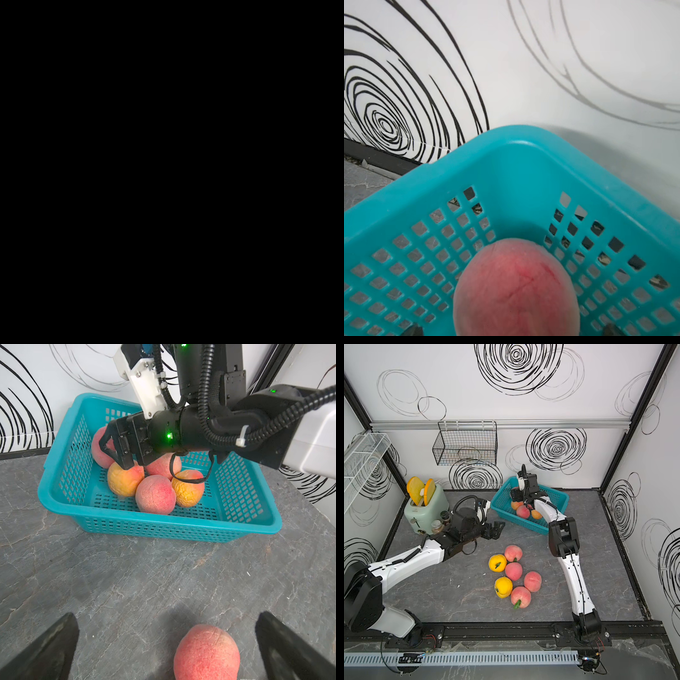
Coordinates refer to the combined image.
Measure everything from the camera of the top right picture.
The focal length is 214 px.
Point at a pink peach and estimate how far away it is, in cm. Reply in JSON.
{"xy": [515, 308], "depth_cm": 10.1}
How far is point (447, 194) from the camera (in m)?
0.117
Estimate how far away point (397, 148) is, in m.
0.294
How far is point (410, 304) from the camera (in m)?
0.140
